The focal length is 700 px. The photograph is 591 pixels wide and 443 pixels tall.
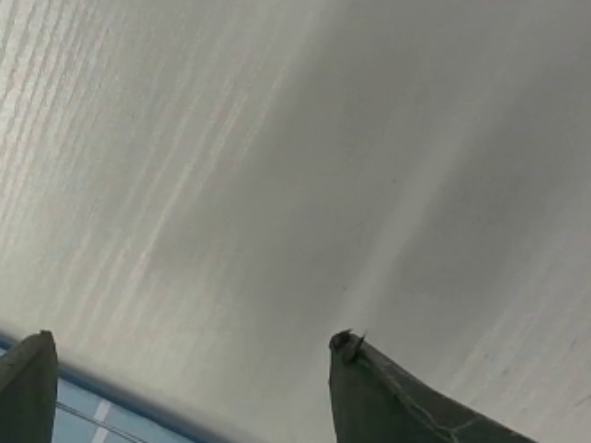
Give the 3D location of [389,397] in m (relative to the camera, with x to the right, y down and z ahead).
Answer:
(0.014, 0.026, 0.106)

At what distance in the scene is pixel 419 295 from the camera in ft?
0.568

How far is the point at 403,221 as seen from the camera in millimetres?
167

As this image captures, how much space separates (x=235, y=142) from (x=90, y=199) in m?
0.039

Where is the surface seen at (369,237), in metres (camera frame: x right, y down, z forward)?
(0.017, 0.004, 0.168)

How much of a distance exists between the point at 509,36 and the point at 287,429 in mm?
111

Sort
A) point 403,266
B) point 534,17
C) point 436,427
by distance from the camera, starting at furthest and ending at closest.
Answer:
point 403,266
point 534,17
point 436,427

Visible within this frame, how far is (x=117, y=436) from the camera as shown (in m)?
0.189

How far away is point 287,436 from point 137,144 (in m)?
0.089

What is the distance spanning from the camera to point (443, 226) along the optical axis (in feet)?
0.547

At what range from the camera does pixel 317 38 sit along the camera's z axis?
15.3cm

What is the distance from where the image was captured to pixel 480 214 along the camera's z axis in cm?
16.5

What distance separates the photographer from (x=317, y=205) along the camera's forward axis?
16.6 cm

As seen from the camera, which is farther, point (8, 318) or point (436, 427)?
point (8, 318)

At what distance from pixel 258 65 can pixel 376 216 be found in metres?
0.044

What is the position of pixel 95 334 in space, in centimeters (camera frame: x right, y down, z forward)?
(-5.3, 3.0, 18.0)

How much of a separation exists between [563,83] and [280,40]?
0.194ft

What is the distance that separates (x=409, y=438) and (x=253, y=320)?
0.086 meters

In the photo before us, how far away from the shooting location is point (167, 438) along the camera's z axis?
189mm

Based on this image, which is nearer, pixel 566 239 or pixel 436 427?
pixel 436 427

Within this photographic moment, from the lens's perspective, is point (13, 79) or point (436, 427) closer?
point (436, 427)

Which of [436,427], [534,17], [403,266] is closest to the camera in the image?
[436,427]

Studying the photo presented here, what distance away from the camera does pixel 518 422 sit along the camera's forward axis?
0.185 m
